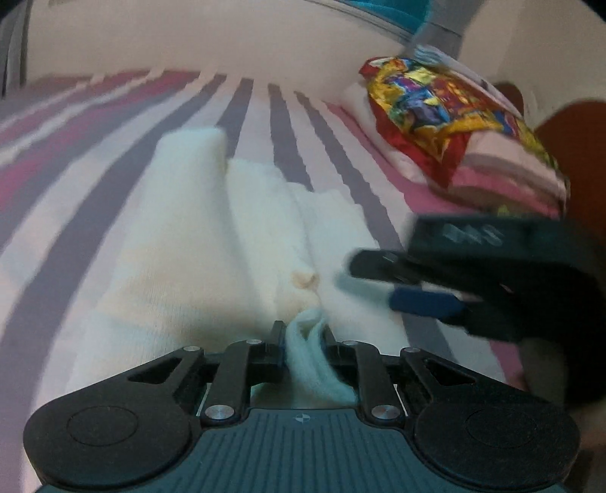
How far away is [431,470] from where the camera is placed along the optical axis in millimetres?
41

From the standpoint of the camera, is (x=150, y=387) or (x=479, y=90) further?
(x=479, y=90)

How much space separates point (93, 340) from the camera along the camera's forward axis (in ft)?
0.373

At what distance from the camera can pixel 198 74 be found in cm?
80.0

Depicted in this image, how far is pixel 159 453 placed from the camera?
4.2cm

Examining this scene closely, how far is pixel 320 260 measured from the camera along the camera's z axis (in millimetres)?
225

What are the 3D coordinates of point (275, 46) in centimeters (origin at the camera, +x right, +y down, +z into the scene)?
(-10.8, -80.6, 82.2)

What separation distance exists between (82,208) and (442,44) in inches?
50.28

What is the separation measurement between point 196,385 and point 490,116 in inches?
23.92

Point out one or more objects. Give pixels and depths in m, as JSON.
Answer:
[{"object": "striped bed sheet", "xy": [76, 151], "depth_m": 0.264}, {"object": "pink pillow", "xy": [511, 167], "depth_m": 0.437}, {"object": "shiny multicolour foil bag", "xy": [428, 110], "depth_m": 0.469}]

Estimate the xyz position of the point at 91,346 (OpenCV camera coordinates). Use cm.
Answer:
(-11.1, 4.4, 11.2)

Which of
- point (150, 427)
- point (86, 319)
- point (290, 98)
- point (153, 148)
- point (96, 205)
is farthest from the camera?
point (290, 98)

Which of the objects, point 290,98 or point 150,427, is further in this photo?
point 290,98

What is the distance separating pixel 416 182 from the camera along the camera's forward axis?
53.2cm

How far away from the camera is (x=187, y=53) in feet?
2.544

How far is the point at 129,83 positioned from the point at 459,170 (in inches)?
35.66

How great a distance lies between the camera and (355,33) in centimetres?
81.2

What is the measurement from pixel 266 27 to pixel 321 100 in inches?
14.72
